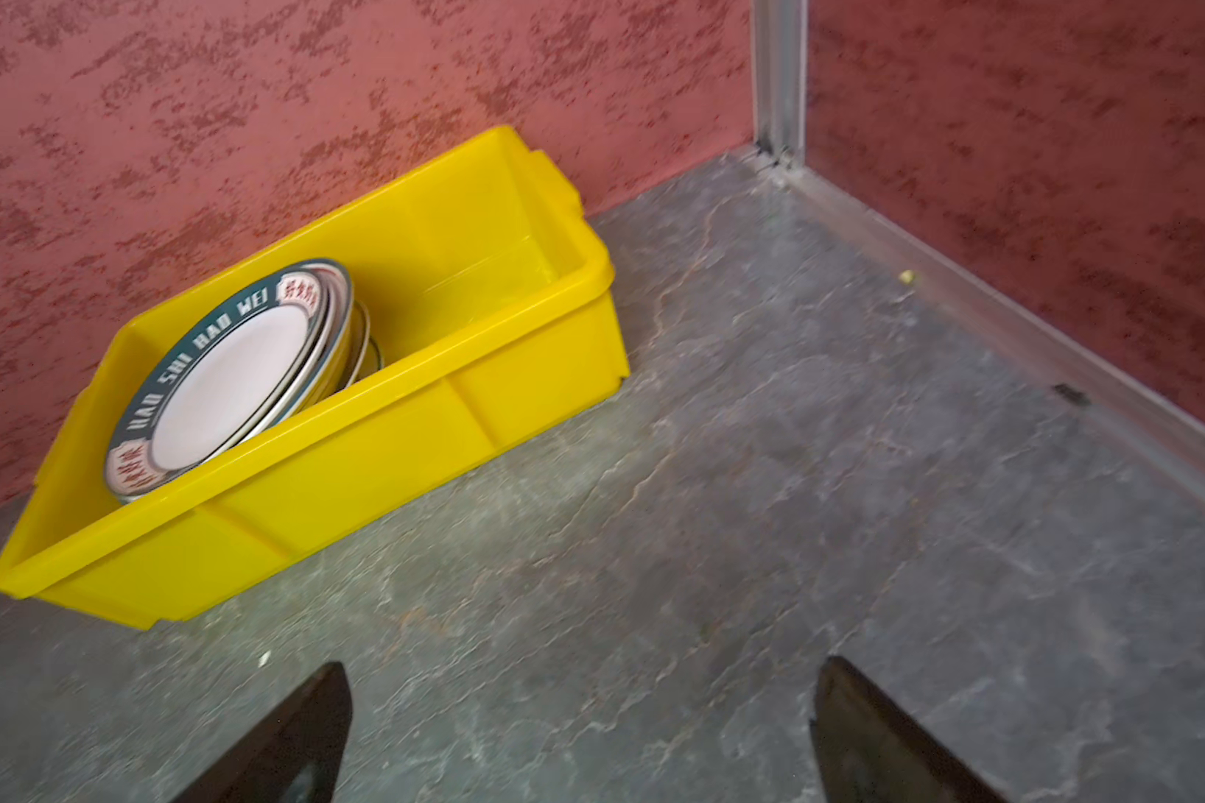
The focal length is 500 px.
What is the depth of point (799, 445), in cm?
26.7
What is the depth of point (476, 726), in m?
0.233
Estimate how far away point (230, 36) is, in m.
0.345
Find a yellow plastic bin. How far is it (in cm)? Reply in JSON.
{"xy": [473, 252], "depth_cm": 45.6}
